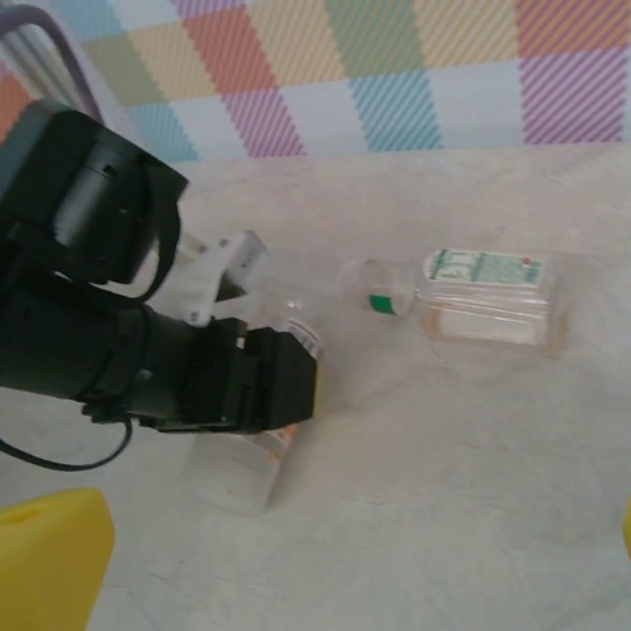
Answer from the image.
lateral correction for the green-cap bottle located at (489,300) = Right.
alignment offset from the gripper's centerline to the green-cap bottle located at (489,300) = Right: 8.2 centimetres; down: 6.4 centimetres.
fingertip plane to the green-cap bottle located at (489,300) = 23.5 centimetres.
